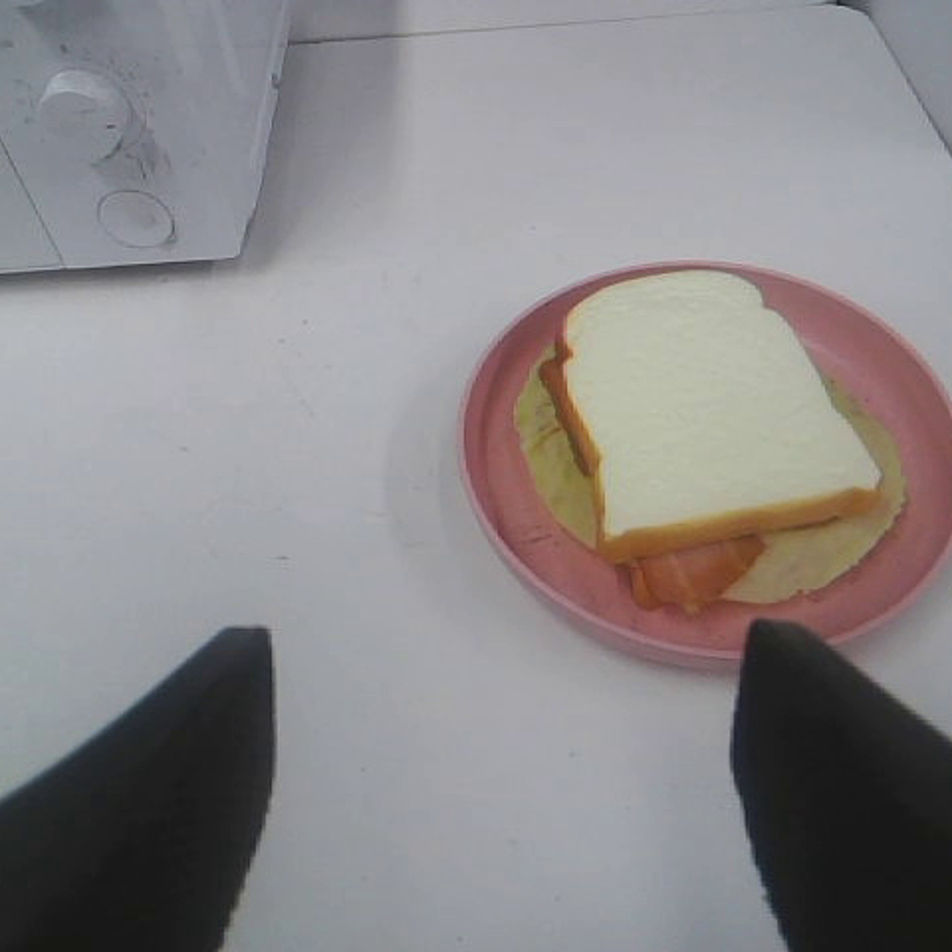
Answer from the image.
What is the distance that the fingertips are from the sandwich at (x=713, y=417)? 28.5 centimetres
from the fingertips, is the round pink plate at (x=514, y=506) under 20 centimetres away no
